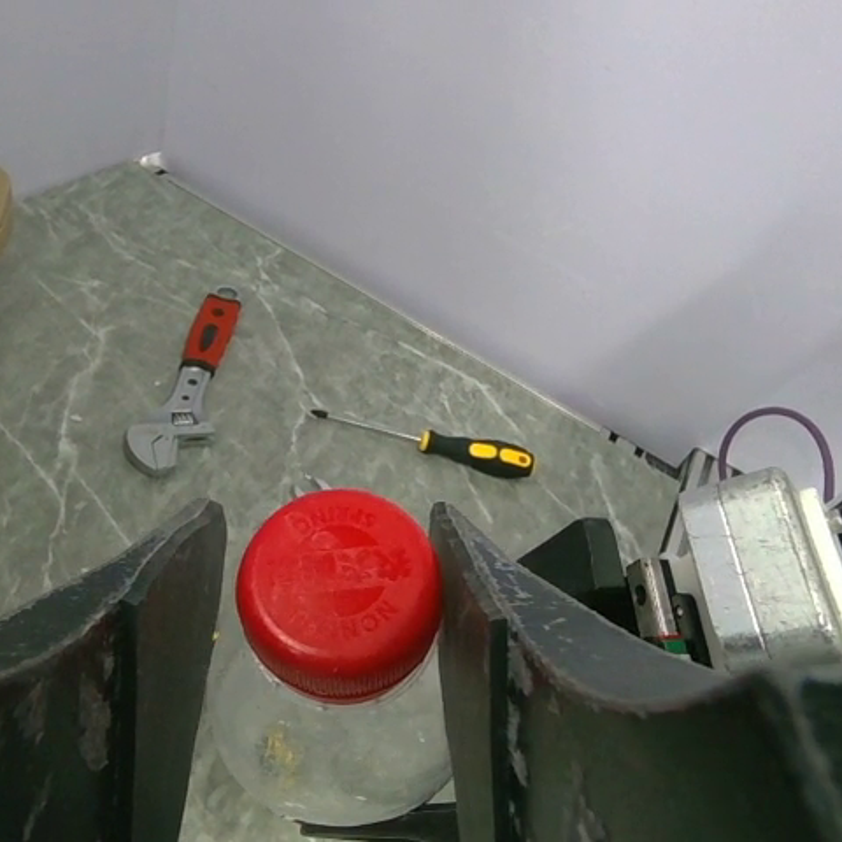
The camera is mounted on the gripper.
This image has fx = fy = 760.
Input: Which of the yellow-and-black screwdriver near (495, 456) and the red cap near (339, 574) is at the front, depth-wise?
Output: In this photo, of the yellow-and-black screwdriver near (495, 456) and the red cap near (339, 574), the one closer to the camera is the red cap.
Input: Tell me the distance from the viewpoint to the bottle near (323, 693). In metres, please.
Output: In camera coordinates, the bottle near (323, 693) has a depth of 0.108 m.
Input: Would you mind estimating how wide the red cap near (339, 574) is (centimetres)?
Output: The width across the red cap near (339, 574) works out to 3.0 cm.
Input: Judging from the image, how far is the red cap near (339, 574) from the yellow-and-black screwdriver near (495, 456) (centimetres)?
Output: In the real scene, the red cap near (339, 574) and the yellow-and-black screwdriver near (495, 456) are separated by 55.5 cm, point to point.
